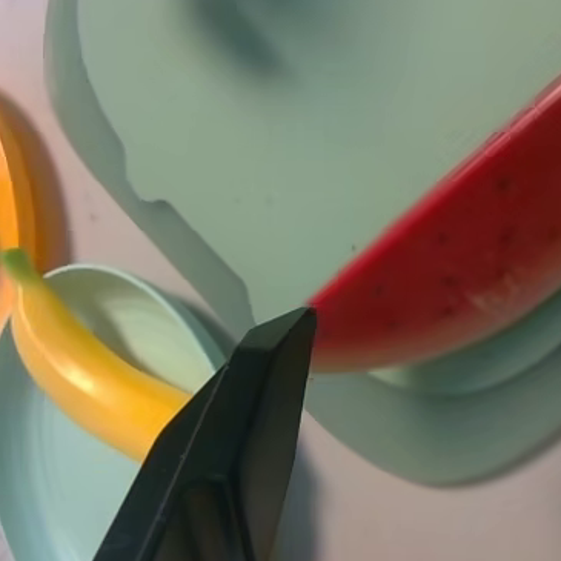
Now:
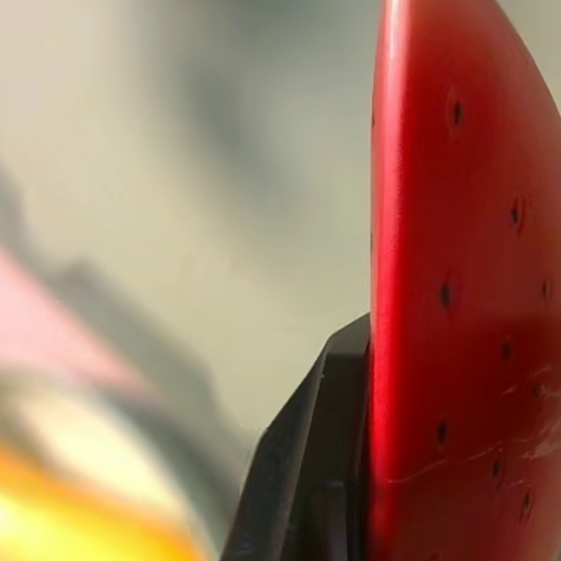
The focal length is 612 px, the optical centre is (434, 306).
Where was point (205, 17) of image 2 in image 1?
[262, 4]
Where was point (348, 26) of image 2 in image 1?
[364, 13]
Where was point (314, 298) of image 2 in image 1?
[325, 228]
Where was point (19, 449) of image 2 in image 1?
[106, 340]
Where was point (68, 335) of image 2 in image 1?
[147, 253]
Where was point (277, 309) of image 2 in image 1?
[298, 236]
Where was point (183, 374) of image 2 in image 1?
[227, 285]
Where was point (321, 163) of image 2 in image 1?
[338, 121]
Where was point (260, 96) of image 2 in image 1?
[297, 67]
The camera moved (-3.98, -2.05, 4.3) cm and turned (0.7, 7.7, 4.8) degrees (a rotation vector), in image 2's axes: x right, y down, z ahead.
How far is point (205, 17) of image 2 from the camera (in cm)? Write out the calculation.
In image 1: (262, 4)
Lens distortion: small
With the camera's turn undone = (262, 4) rotated by (-0.7, -7.7, -4.8) degrees = (144, 18)
Parallax in x = 144 - 205 = -61 px
Pixels from centre = 144 - 434 = -290 px
Depth = (focal length · move right - pixels from centre · move ahead) / parallax = (612 · (-3.98) - (-290) · 4.3) / (-61) = (-2435.76 - (-1247)) / (-61) = -1188.76 / (-61) = 19.5 cm
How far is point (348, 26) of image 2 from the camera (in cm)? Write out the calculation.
In image 1: (364, 13)
Lens distortion: small
With the camera's turn undone = (364, 13) rotated by (-0.7, -7.7, -4.8) degrees = (255, 25)
Parallax in x = 255 - 348 = -93 px
Pixels from centre = 255 - 434 = -179 px
Depth = (focal length · move right - pixels from centre · move ahead) / parallax = (612 · (-3.98) - (-179) · 4.3) / (-93) = (-2435.76 - (-769.7)) / (-93) = -1666.06 / (-93) = 17.9 cm
